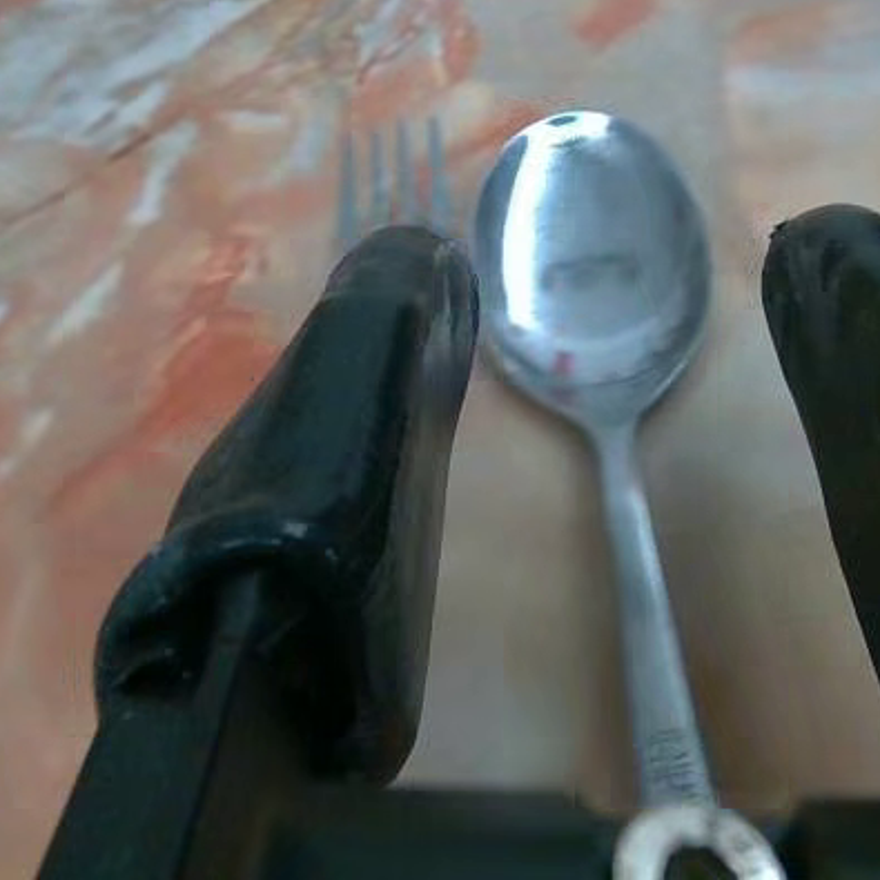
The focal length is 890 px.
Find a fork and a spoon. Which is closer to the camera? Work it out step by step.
Fork: pixel (397, 194), depth: about 18.3 cm
Spoon: pixel (589, 235), depth: about 13.7 cm
Compare the depths: 13.7 < 18.3
Closer to the camera: spoon
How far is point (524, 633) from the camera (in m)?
0.117
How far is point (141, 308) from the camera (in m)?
0.181
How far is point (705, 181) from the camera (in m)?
0.163
